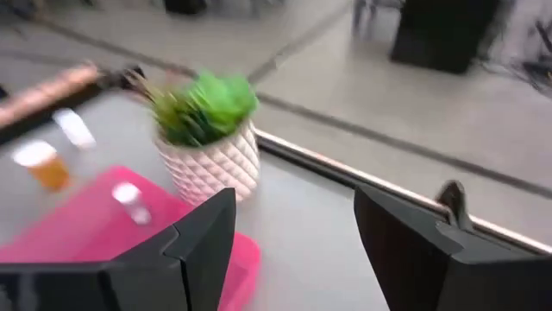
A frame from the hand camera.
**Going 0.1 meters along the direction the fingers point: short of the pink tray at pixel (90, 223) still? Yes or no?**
Yes

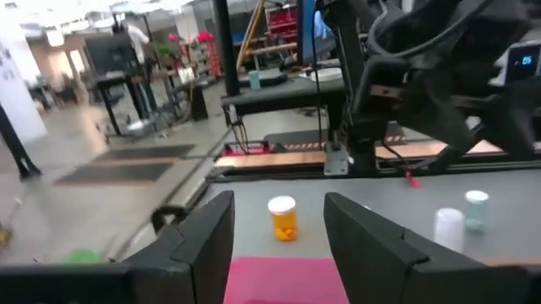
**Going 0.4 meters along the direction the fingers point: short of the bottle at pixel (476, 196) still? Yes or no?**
No

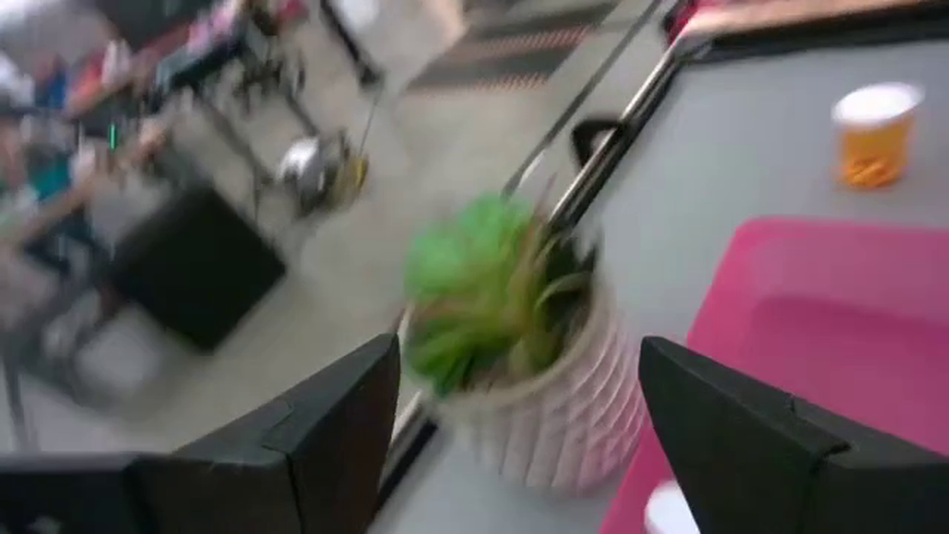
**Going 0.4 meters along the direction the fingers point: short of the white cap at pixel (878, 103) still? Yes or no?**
No

